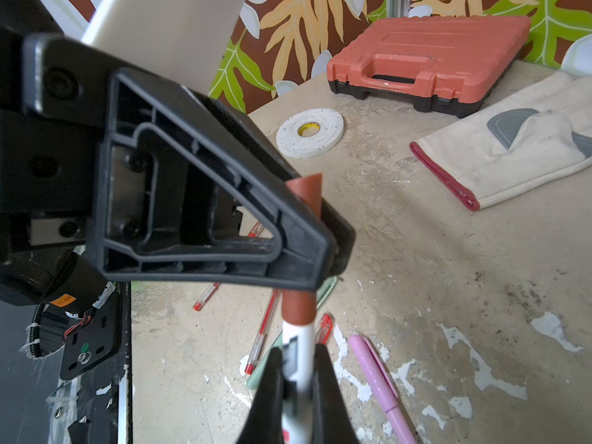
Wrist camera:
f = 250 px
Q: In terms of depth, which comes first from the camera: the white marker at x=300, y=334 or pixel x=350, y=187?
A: It's the white marker at x=300, y=334.
